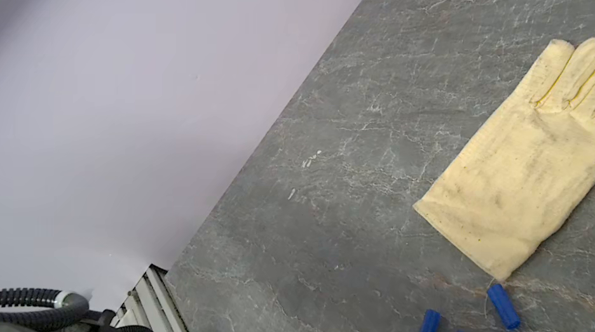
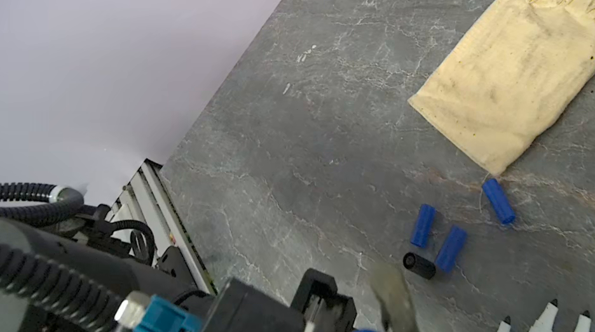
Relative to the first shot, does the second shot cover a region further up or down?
down
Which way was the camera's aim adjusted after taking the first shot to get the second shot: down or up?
down
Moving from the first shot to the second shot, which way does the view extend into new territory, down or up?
down
